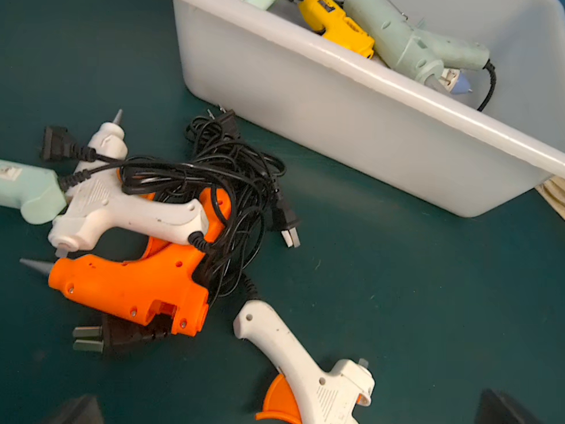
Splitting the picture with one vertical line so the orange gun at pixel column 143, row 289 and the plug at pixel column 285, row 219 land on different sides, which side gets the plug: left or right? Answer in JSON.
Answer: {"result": "right"}
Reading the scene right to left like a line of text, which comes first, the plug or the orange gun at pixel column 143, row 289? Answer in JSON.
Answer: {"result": "the plug"}
